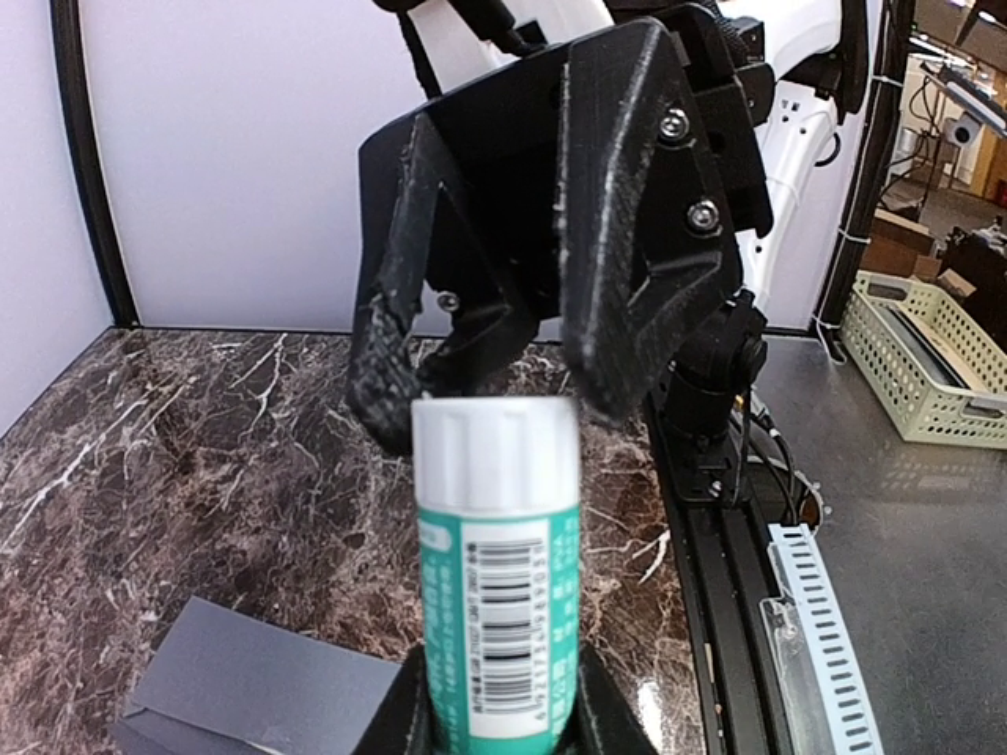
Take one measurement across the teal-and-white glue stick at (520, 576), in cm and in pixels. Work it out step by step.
Real size ≈ 2.1 cm
Endpoints: (422, 576), (578, 576)
Size in pixels = 578 − 422 = 156 px
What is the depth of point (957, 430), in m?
0.45
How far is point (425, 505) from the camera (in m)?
0.07
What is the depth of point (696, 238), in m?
0.11
